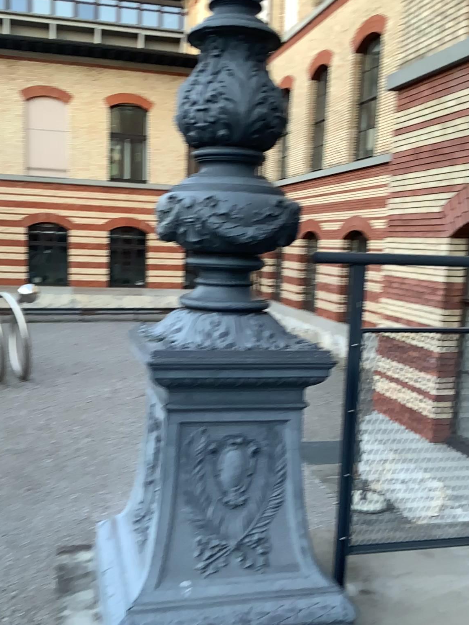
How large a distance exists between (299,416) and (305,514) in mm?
398

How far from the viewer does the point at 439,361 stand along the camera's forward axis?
194 cm

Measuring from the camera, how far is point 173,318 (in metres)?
1.64

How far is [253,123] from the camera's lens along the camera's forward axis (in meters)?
1.56

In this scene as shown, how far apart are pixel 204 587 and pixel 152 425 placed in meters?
0.42

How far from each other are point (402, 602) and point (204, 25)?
1.67m

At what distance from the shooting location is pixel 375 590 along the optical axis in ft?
6.32

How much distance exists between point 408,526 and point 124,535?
89 cm

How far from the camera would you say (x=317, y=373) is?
1613mm

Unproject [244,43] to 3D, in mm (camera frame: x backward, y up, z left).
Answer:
(-1585, 650, -23)

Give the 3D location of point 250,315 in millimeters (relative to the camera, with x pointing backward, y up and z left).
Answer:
(-1689, -8, -41)

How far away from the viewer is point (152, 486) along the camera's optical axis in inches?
64.2

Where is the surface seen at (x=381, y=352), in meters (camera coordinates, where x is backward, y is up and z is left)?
(-1.89, -0.12, -0.43)

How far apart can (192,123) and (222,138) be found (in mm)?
95

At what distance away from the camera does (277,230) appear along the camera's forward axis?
5.33 ft

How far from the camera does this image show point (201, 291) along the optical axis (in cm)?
170

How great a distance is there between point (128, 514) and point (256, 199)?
2.88ft

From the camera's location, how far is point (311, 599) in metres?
1.61
